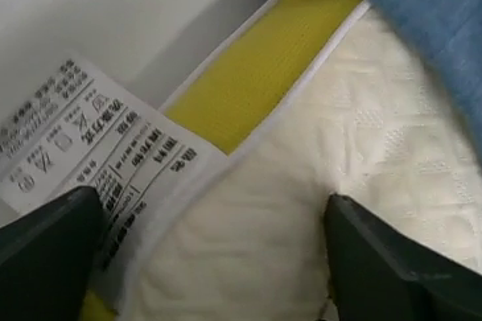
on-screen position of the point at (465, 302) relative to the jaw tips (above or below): below
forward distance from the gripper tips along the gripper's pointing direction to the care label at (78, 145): 0.010m
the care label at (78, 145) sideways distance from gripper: 0.037m left
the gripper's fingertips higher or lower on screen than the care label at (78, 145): lower
